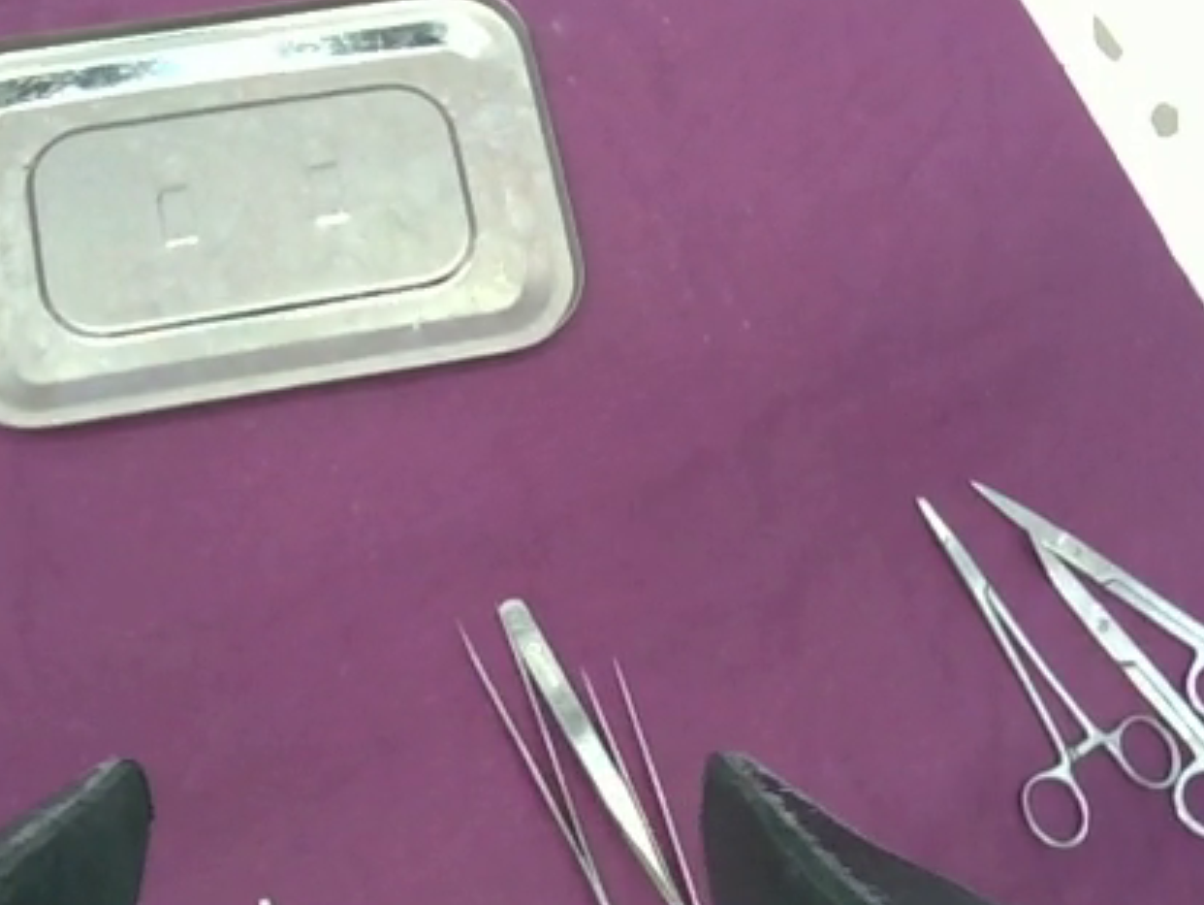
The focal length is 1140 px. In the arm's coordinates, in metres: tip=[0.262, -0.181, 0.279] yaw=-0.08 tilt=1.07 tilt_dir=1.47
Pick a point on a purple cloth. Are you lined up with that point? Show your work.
Purple cloth: pixel (882, 277)
Where the gripper would land, going straight down: (424, 819)
Offset right in the image: about 0.184 m
Offset up in the image: about 0.218 m
Image right, in the arm's axes = (cos(yaw), sin(yaw)) = (cos(-0.08), sin(-0.08)) = (0.997, -0.080)
Image up, in the arm's axes = (-sin(yaw), cos(yaw)) = (0.080, 0.997)
Move = offset right * image right + offset up * image up = 0.184 * (0.997, -0.080) + 0.218 * (0.080, 0.997) = (0.201, 0.203) m
New position = tip + move = (0.262, -0.181) + (0.201, 0.203) = (0.463, 0.022) m
Distance to move = sqrt(0.201^2 + 0.203^2) = 0.286 m
Lined up (within 0.02 m)? 0.286 >= 0.02, so no
